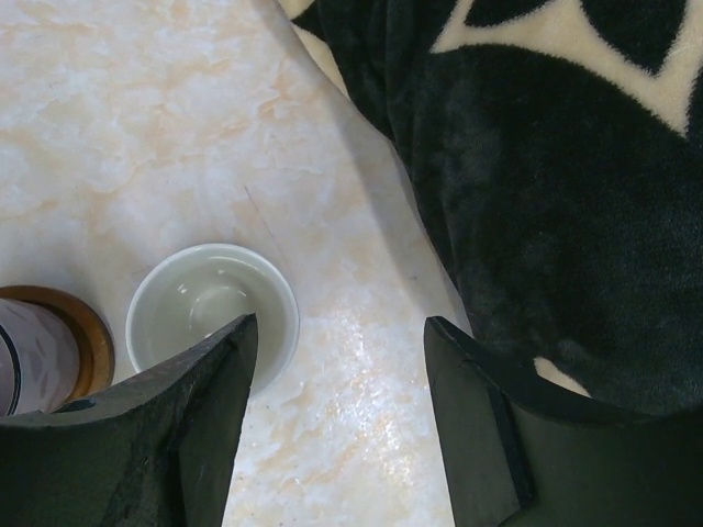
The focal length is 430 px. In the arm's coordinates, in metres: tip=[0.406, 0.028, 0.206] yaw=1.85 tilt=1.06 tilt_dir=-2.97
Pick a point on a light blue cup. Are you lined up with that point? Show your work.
Light blue cup: at (209, 307)
Spot straight below the gripper: (295, 334)
Gap right in the picture ~ -0.063 m
Gap up in the picture ~ 0.019 m
Picture right, in the arm's axes = (cos(yaw), sin(yaw)) = (cos(1.85), sin(1.85)) = (-0.276, 0.961)
Picture up, in the arm's axes = (-sin(yaw), cos(yaw)) = (-0.961, -0.276)
Move = gap right * picture right + gap up * picture up = -0.063 * (-0.276, 0.961) + 0.019 * (-0.961, -0.276) = (-0.001, -0.066) m
New position = tip + move = (0.406, 0.028) + (-0.001, -0.066) = (0.405, -0.038) m
Length of the move = sqrt((-0.001)**2 + (-0.066)**2) = 0.066 m
Lined up (within 0.02 m)? 0.066 >= 0.02, so no
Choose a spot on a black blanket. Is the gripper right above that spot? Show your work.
Black blanket: at (550, 220)
Spot straight below the gripper: (295, 334)
Gap right in the picture ~ 0.110 m
Gap up in the picture ~ 0.054 m
Picture right, in the arm's axes = (cos(yaw), sin(yaw)) = (cos(1.85), sin(1.85)) = (-0.276, 0.961)
Picture up, in the arm's axes = (-sin(yaw), cos(yaw)) = (-0.961, -0.276)
Move = gap right * picture right + gap up * picture up = 0.110 * (-0.276, 0.961) + 0.054 * (-0.961, -0.276) = (-0.082, 0.091) m
New position = tip + move = (0.406, 0.028) + (-0.082, 0.091) = (0.324, 0.119) m
Length of the move = sqrt((-0.082)**2 + 0.091**2) = 0.122 m
Lined up (within 0.02 m)? 0.122 >= 0.02, so no
